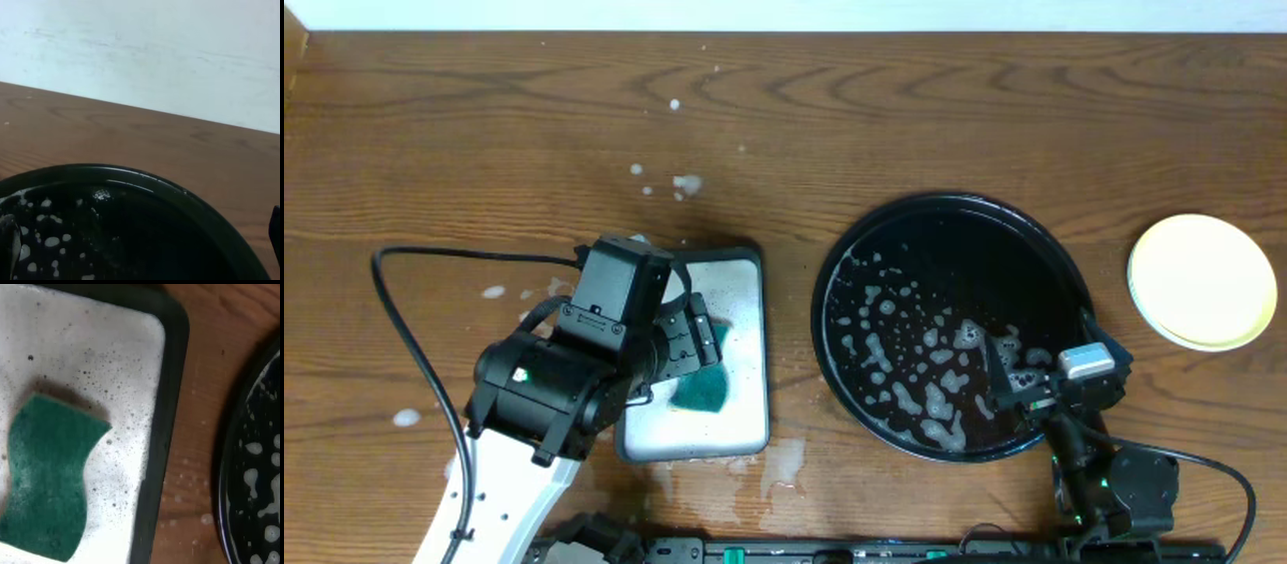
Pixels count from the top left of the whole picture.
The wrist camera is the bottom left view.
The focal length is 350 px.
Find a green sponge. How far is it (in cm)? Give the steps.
Location: (49, 476)
Endpoints: (28, 552), (66, 403)
Size in the image = sqrt((66 - 28)^2 + (552 - 403)^2) = 154 px
Real size: about 11.5 cm
Depth = focal length * real size / size in the image = 350 * 11.5 / 154 = 26.1 cm
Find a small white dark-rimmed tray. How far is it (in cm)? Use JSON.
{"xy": [166, 427], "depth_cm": 29.6}
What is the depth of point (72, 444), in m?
0.263
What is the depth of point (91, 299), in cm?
27.7
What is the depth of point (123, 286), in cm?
27.6
